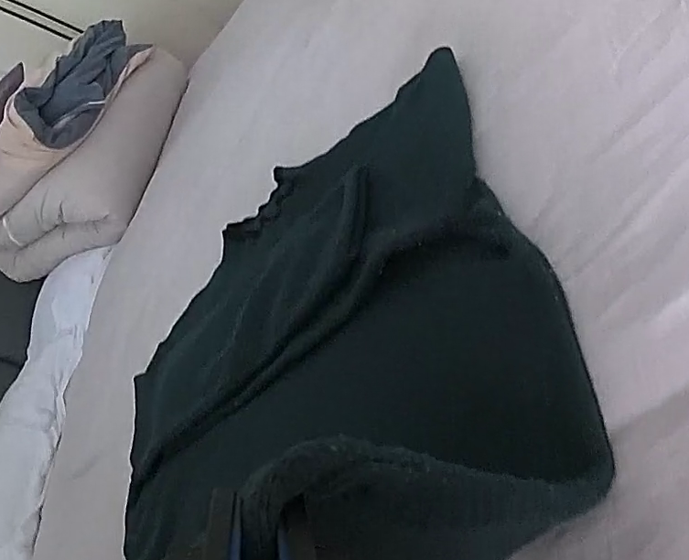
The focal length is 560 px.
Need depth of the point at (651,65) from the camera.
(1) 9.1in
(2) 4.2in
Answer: 1
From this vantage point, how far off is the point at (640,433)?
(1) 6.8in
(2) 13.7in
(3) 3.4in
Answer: 1
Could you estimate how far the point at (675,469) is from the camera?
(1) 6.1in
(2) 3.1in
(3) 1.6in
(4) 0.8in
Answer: 1
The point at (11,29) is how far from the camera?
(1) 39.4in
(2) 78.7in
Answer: 2
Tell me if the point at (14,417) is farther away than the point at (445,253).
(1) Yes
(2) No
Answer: 1
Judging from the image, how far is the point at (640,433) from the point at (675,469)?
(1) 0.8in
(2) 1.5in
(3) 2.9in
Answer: 1
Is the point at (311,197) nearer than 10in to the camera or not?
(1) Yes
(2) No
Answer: 2
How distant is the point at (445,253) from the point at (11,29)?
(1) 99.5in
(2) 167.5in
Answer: 1
